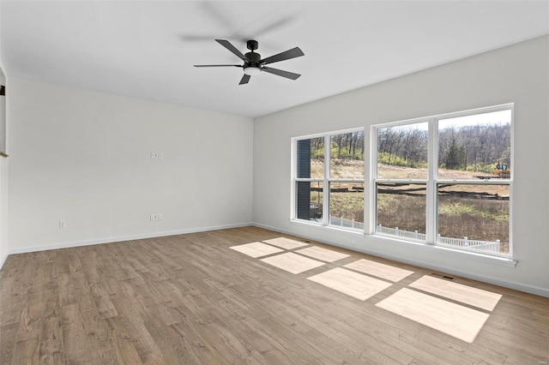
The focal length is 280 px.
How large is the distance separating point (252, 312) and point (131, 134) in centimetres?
452

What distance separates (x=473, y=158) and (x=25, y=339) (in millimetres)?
5009

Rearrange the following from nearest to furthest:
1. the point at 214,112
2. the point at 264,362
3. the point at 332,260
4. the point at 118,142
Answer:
the point at 264,362 < the point at 332,260 < the point at 118,142 < the point at 214,112

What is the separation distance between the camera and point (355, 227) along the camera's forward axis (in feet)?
16.7

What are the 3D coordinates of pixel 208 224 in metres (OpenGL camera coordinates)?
(-1.55, -1.01, -6.69)

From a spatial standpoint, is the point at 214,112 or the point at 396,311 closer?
the point at 396,311

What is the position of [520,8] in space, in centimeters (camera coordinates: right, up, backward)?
(224, 158, -257)

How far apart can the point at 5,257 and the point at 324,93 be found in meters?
5.75

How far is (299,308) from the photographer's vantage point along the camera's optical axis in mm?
2748

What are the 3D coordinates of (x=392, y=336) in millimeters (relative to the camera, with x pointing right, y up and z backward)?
(950, -1240, -2275)

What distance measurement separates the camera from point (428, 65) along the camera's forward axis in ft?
12.6

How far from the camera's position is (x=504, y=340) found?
7.28 feet

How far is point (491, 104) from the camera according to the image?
3408mm

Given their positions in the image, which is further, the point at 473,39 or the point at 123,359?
the point at 473,39

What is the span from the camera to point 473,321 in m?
2.50

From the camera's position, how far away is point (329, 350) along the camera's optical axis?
2.08 m

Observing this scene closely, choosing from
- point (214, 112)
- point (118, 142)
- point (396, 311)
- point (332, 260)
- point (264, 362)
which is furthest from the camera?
point (214, 112)

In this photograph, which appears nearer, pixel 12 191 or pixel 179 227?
pixel 12 191

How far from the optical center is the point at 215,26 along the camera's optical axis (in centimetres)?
291

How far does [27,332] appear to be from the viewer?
89.7 inches

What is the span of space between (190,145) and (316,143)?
2.80 metres

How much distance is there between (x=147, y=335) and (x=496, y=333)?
2.83 m

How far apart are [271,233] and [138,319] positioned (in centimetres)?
403
